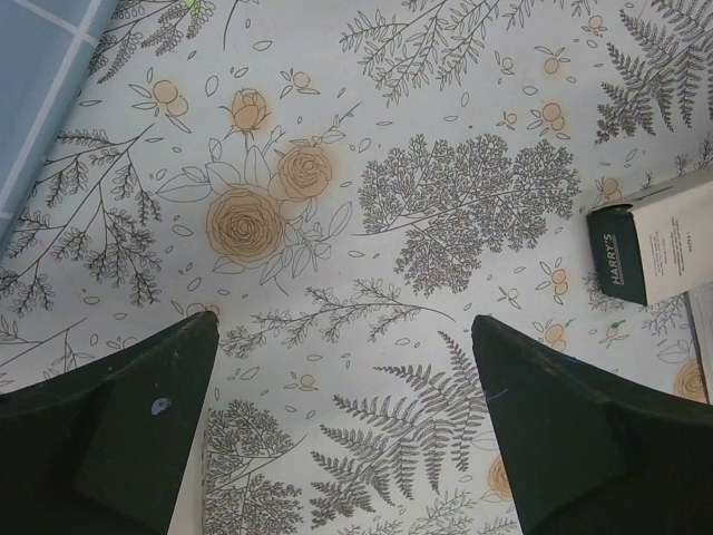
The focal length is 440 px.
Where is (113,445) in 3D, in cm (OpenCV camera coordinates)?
(-4.6, 3.4, 8.5)

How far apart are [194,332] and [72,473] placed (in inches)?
2.28

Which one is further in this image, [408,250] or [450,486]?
[450,486]

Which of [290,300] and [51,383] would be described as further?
[290,300]

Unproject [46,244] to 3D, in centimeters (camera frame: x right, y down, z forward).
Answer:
(-14.3, -1.3, 20.6)

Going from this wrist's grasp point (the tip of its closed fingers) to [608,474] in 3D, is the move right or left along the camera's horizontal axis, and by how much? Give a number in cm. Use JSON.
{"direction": "right", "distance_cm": 4.5}

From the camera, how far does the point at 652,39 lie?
0.24 meters

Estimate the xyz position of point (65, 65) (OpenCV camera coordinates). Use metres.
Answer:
(-0.115, -0.084, 0.176)

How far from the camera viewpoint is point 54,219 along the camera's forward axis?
20.4cm

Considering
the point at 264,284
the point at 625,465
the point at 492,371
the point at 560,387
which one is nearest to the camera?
the point at 625,465

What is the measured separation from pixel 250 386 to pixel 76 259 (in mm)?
108

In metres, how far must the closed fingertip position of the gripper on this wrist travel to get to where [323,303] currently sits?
0.09

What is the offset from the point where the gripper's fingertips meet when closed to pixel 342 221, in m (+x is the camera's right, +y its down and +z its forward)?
(-0.001, -0.045, 0.082)

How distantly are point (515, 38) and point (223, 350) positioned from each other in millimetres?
227

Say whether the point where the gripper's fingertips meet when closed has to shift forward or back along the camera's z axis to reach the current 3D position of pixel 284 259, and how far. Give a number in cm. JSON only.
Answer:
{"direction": "forward", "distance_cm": 8.0}

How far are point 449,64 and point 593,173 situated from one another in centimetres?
10.8

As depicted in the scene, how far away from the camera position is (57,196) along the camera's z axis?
20.2cm

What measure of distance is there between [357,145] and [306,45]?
5.3cm

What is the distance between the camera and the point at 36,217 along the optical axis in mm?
202

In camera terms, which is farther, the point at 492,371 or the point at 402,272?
the point at 402,272

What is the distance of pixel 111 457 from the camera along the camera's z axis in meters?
0.08

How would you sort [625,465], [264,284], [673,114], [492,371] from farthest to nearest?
[673,114], [264,284], [492,371], [625,465]

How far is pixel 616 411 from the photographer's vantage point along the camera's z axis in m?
0.07

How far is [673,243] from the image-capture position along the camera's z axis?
23.5 cm

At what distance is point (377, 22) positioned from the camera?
21.4 centimetres

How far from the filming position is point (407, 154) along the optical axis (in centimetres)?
23.1

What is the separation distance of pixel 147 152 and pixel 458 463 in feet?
0.84
